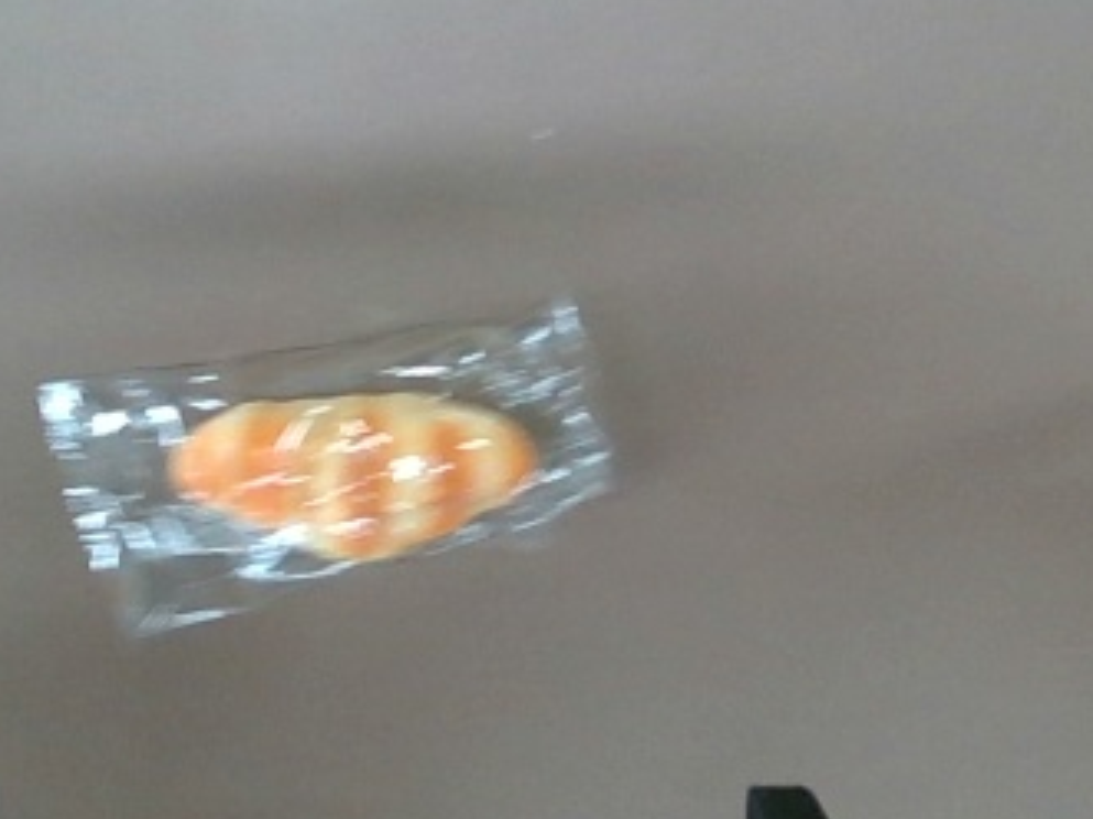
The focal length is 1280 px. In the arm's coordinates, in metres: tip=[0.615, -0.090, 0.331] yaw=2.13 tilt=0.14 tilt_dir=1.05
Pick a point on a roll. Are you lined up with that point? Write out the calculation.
Roll: at (341, 467)
Where the gripper would land: (355, 215)
Error right in the picture ≈ -0.008 m
Error up in the picture ≈ -0.095 m
Picture right, in the arm's axes = (cos(yaw), sin(yaw)) = (cos(2.13), sin(2.13)) = (-0.531, 0.848)
Picture up, in the arm's axes = (-sin(yaw), cos(yaw)) = (-0.848, -0.531)
Move = error right * picture right + error up * picture up = -0.008 * (-0.531, 0.848) + (-0.095) * (-0.848, -0.531) = (0.085, 0.044) m
New position = tip + move = (0.615, -0.090) + (0.085, 0.044) = (0.700, -0.046) m
Distance to move = sqrt(0.085^2 + 0.044^2) = 0.096 m
Lined up (within 0.02 m)? 0.096 >= 0.02, so no
